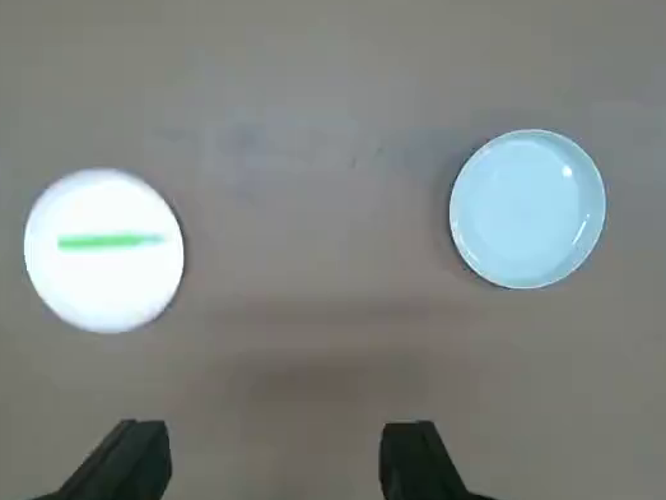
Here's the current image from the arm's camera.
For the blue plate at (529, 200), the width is 18.7 centimeters.
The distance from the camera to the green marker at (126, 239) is 57.5 centimeters.
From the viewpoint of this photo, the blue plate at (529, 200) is 58.7 centimeters away.
